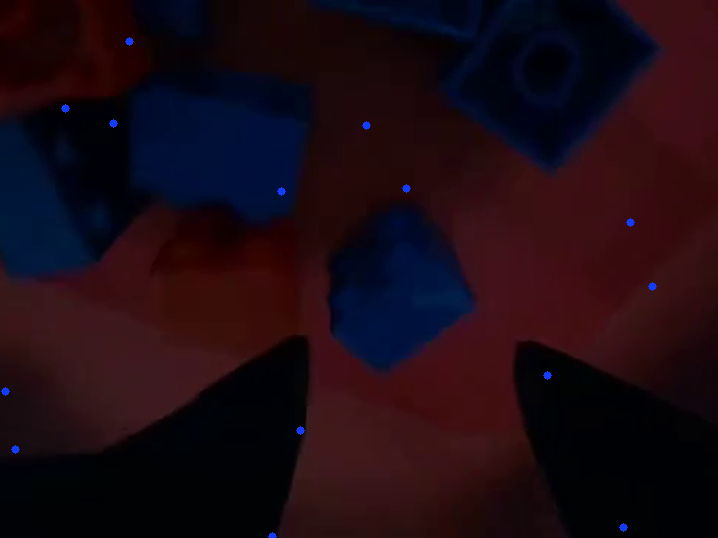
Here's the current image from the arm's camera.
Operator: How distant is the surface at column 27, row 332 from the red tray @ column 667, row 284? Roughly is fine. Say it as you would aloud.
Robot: Twenty centimetres.
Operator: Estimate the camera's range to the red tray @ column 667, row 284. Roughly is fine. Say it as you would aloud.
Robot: Fifteen centimetres.
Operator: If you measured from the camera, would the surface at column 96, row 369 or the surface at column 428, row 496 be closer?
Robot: The surface at column 96, row 369.
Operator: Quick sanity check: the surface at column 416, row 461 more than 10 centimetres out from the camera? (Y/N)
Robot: Y.
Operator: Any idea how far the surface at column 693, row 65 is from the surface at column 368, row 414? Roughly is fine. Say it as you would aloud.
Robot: Fourteen centimetres.
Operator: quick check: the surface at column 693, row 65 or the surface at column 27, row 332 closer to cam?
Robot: The surface at column 693, row 65.
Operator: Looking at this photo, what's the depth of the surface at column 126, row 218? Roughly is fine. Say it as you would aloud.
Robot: Twelve centimetres.
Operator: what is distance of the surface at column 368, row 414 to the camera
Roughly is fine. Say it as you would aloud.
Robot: Seventeen centimetres.
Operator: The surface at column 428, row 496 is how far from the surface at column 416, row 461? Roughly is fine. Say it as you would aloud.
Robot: Two centimetres.
